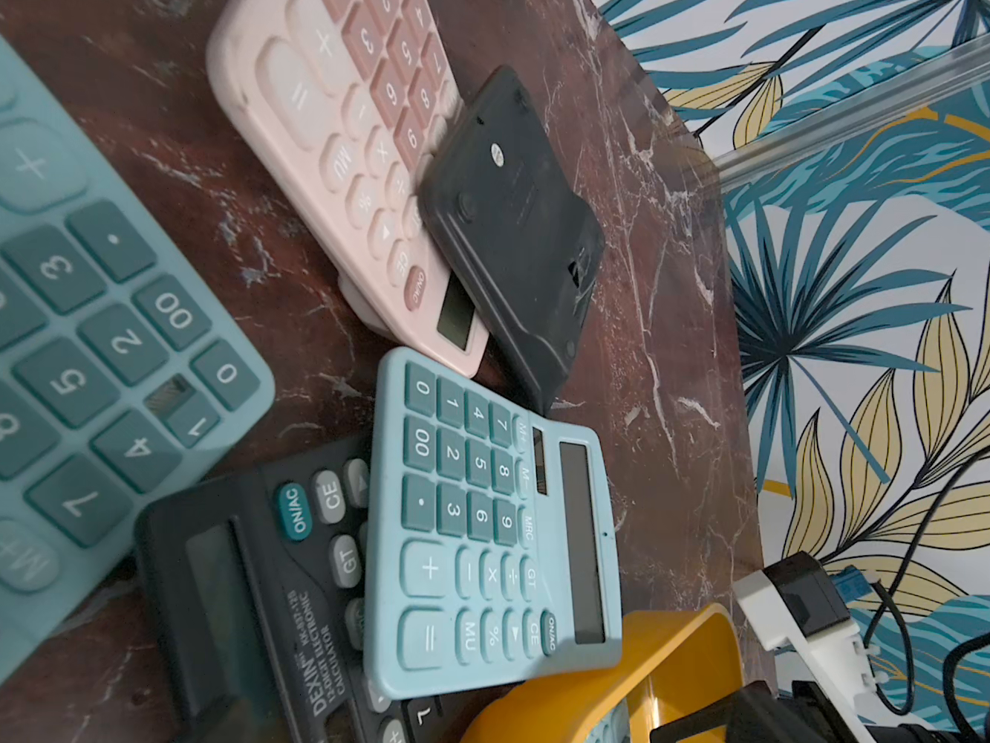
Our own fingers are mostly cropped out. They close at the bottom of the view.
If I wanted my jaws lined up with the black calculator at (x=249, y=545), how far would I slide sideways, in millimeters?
Probably 70 mm left.

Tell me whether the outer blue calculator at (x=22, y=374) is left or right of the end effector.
Left, I think.

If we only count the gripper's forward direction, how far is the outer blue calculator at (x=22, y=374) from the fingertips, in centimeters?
4.7 cm or so.

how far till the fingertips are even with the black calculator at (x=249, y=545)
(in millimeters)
Estimated 54 mm.

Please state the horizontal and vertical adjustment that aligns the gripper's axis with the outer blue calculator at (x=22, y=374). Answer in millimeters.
Move 109 mm left and 46 mm up.

